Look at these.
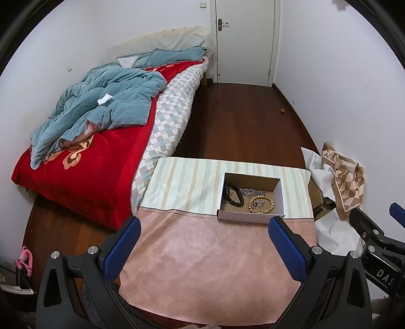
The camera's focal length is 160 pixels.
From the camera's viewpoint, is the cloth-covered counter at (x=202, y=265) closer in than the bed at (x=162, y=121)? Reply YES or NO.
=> YES
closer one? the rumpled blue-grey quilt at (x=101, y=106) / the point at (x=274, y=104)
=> The rumpled blue-grey quilt at (x=101, y=106)
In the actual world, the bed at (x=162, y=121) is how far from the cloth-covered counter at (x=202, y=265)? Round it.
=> 61 cm
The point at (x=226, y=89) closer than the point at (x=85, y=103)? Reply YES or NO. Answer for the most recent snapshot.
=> NO
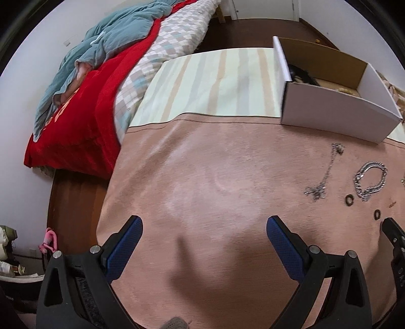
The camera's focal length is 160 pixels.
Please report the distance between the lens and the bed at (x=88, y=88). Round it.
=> 28 cm
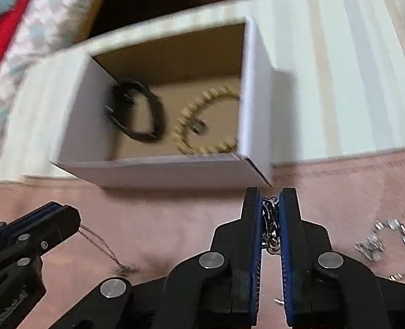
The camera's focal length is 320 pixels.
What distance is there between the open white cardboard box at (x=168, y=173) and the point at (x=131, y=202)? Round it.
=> 8 cm
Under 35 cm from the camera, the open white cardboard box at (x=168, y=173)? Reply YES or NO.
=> YES
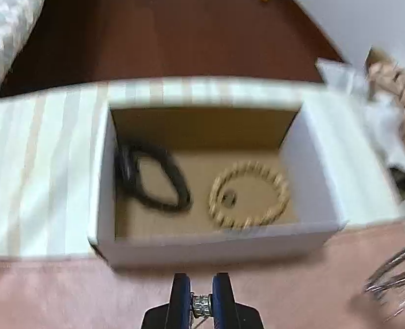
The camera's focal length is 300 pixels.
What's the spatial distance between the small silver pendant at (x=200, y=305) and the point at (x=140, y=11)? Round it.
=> 141 cm
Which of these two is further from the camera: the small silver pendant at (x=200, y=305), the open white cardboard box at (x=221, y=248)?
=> The open white cardboard box
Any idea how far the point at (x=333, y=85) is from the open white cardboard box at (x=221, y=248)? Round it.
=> 79 cm
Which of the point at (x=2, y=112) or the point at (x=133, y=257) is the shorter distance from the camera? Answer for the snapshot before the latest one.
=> The point at (x=133, y=257)
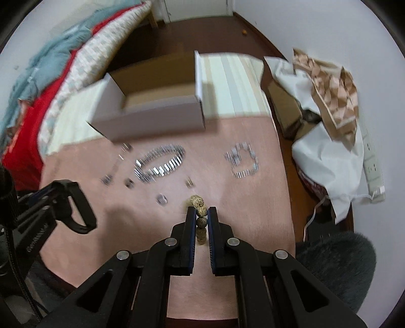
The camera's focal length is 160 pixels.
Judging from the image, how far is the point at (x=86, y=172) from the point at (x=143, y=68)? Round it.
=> 22 cm
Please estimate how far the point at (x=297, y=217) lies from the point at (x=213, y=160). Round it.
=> 57 cm
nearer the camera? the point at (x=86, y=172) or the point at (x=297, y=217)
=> The point at (x=86, y=172)
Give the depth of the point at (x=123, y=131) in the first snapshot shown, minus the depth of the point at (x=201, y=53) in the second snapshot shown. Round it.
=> 35 cm
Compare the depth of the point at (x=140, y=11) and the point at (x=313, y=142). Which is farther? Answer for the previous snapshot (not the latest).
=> The point at (x=140, y=11)
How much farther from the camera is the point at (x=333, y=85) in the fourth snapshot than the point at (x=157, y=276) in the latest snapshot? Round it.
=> 77 cm
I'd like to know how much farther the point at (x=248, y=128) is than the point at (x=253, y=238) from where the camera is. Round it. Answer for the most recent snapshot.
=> 5 cm
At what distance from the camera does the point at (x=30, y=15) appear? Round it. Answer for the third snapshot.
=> 52 cm
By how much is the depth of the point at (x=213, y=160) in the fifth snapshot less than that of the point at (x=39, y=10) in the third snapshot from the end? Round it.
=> 30 cm
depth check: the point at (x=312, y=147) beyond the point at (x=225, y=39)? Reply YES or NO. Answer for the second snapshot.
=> NO
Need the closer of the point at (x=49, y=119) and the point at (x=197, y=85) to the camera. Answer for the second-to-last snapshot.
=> The point at (x=49, y=119)
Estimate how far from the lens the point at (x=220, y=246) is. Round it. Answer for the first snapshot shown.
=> 38 cm
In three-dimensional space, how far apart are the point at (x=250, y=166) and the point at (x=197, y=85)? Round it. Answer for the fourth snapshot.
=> 13 cm
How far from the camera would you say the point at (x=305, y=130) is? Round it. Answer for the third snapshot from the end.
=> 25 cm
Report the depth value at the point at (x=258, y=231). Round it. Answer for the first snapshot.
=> 39 cm
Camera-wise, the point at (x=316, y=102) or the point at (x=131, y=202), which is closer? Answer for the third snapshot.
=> The point at (x=316, y=102)
